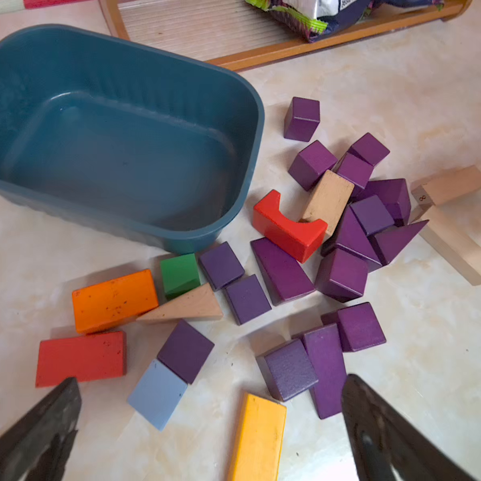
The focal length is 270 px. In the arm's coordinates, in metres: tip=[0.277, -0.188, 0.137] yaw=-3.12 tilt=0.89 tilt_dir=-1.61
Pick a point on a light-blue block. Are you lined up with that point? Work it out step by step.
Light-blue block: at (157, 393)
Where the gripper would land if lowered vertically: (198, 376)
Gap right in the picture ≈ -0.027 m
Gap up in the picture ≈ -0.008 m
Picture right, in the arm's axes = (cos(yaw), sin(yaw)) = (cos(-3.12), sin(-3.12)) = (-1.000, -0.022)
Picture up, in the arm's axes = (-sin(yaw), cos(yaw)) = (0.022, -1.000)
Move = gap right · picture right + gap up · picture up = -0.027 · (-1.000, -0.022) + (-0.008) · (0.022, -1.000) = (0.027, 0.009) m
Target = tip + move = (0.277, -0.188) + (0.027, 0.009) = (0.304, -0.179) m
Length of the move = √(0.027² + 0.009²) = 0.028 m
Lined up (within 0.02 m)? 0.028 ≥ 0.02, so no
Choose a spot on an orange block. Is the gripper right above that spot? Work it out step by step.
Orange block: at (106, 303)
Where the gripper would land if lowered vertically: (198, 376)
Gap right in the picture ≈ -0.067 m
Gap up in the picture ≈ 0.045 m
Picture right, in the arm's axes = (cos(yaw), sin(yaw)) = (cos(-3.12), sin(-3.12)) = (-1.000, -0.022)
Picture up, in the arm's axes = (-sin(yaw), cos(yaw)) = (0.022, -1.000)
Move = gap right · picture right + gap up · picture up = -0.067 · (-1.000, -0.022) + 0.045 · (0.022, -1.000) = (0.068, -0.044) m
Target = tip + move = (0.277, -0.188) + (0.068, -0.044) = (0.345, -0.232) m
Length of the move = √(0.068² + (-0.044)²) = 0.081 m
Lined up (within 0.02 m)? 0.081 ≥ 0.02, so no
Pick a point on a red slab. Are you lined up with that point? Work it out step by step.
Red slab: at (88, 358)
Where the gripper would land if lowered vertically: (198, 376)
Gap right in the picture ≈ -0.080 m
Gap up in the picture ≈ 0.012 m
Picture right, in the arm's axes = (cos(yaw), sin(yaw)) = (cos(-3.12), sin(-3.12)) = (-1.000, -0.022)
Picture up, in the arm's axes = (-sin(yaw), cos(yaw)) = (0.022, -1.000)
Move = gap right · picture right + gap up · picture up = -0.080 · (-1.000, -0.022) + 0.012 · (0.022, -1.000) = (0.080, -0.010) m
Target = tip + move = (0.277, -0.188) + (0.080, -0.010) = (0.357, -0.198) m
Length of the move = √(0.080² + (-0.010)²) = 0.081 m
Lined up (within 0.02 m)? 0.081 ≥ 0.02, so no
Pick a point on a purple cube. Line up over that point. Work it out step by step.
Purple cube: at (302, 119)
Where the gripper would land if lowered vertically: (198, 376)
Gap right in the picture ≈ 0.104 m
Gap up in the picture ≈ 0.223 m
Picture right, in the arm's axes = (cos(yaw), sin(yaw)) = (cos(-3.12), sin(-3.12)) = (-1.000, -0.022)
Picture up, in the arm's axes = (-sin(yaw), cos(yaw)) = (0.022, -1.000)
Move = gap right · picture right + gap up · picture up = 0.104 · (-1.000, -0.022) + 0.223 · (0.022, -1.000) = (-0.099, -0.225) m
Target = tip + move = (0.277, -0.188) + (-0.099, -0.225) = (0.178, -0.413) m
Length of the move = √((-0.099)² + (-0.225)²) = 0.246 m
Lined up before the move (within 0.02 m)? 0.246 ≥ 0.02, so no
